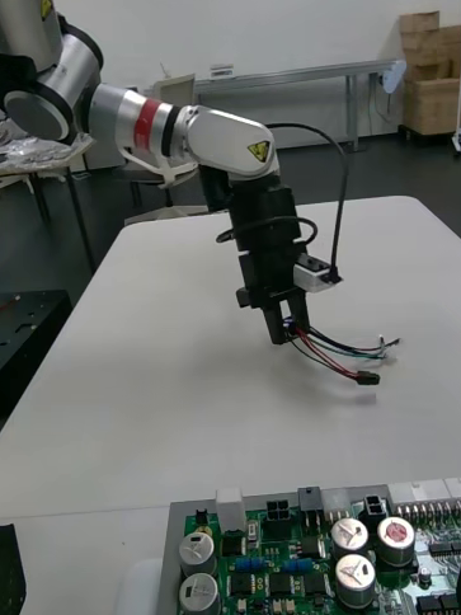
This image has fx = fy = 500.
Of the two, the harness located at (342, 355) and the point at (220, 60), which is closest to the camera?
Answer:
the harness located at (342, 355)
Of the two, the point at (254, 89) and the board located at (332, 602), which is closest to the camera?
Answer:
the board located at (332, 602)
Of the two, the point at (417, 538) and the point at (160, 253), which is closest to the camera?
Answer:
the point at (417, 538)
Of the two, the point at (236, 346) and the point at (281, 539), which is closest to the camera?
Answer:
the point at (281, 539)
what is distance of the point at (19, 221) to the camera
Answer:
4.059 m
